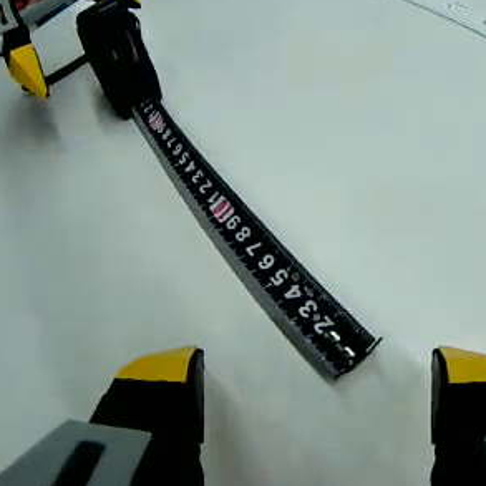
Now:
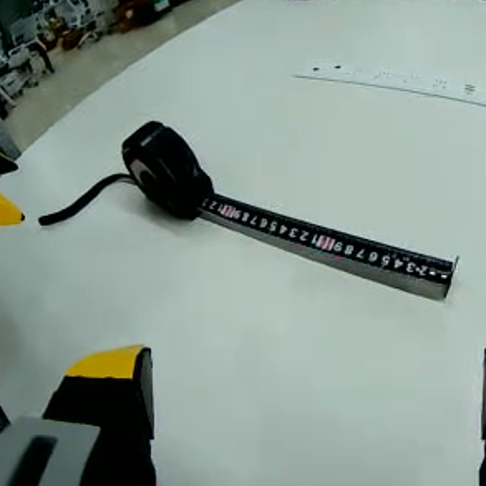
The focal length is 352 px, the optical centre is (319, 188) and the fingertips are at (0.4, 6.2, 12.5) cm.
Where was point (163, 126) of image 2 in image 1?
[119, 0]
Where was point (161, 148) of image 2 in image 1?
[108, 23]
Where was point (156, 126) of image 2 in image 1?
out of view
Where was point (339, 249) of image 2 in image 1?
[232, 227]
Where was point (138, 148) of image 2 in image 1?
[85, 22]
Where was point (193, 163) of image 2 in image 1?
[134, 45]
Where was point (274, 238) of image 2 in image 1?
[176, 174]
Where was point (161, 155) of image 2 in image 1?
[108, 31]
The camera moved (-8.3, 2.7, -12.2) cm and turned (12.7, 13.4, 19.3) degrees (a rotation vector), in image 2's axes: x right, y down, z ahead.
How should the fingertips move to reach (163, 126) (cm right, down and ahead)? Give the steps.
Same point in image 1: (119, 0)
Lens distortion: too large to triangulate
Depth ~ 30.2 cm
Right of the camera ~ -14.6 cm
Down from the camera ~ -5.8 cm
Offset = (right, down, depth) - fingertips = (-14.6, -5.8, 30.2) - (0.4, 6.2, 12.5) = (-15.0, -12.0, 17.7) cm
Between the fingers? no
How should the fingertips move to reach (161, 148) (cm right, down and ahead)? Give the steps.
Same point in image 1: (108, 23)
Lens distortion: too large to triangulate
Depth ~ 29.1 cm
Right of the camera ~ -14.1 cm
Down from the camera ~ -3.6 cm
Offset = (right, down, depth) - fingertips = (-14.1, -3.6, 29.1) - (0.4, 6.2, 12.5) = (-14.5, -9.8, 16.6) cm
Between the fingers? no
